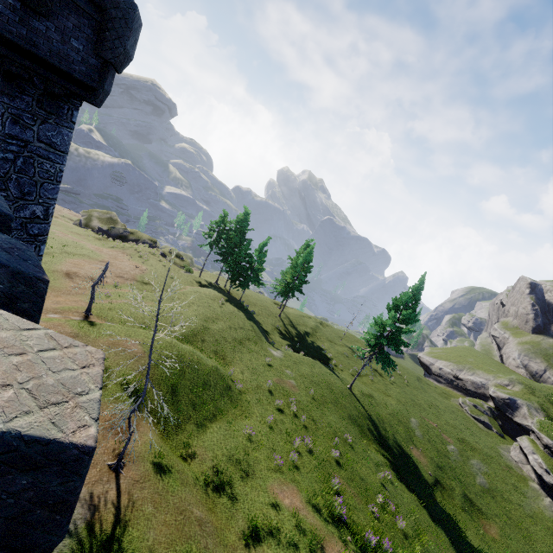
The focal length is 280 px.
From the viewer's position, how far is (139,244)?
49406 millimetres

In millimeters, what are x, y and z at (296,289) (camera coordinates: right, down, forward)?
(3243, 2139, 44156)

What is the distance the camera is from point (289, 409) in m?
22.5

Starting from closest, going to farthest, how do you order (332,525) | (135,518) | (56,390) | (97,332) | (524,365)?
(56,390) < (135,518) < (332,525) < (97,332) < (524,365)

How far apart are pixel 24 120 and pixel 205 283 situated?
120 ft

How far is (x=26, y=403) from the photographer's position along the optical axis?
2260 mm

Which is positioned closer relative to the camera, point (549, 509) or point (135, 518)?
point (135, 518)

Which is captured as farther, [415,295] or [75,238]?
[75,238]

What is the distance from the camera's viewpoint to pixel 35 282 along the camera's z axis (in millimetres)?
4301

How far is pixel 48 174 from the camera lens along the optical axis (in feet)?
30.6

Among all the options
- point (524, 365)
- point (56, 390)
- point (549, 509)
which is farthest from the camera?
point (524, 365)

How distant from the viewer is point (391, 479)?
22703mm

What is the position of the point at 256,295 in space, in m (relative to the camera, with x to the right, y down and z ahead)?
(-3.89, 3.56, 52.97)

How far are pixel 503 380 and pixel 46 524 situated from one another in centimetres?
6121

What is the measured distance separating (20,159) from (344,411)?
29172 millimetres

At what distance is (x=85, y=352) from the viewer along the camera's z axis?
320 centimetres

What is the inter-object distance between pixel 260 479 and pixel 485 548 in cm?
2152

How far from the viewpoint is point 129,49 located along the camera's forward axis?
8.84 metres

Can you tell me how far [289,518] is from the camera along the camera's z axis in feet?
44.1

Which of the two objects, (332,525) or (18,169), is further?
(332,525)

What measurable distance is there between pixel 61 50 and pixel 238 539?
1862 cm

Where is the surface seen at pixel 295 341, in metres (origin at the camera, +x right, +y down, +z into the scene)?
(2.75, 9.67, 40.97)

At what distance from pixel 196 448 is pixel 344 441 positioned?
13.2 meters
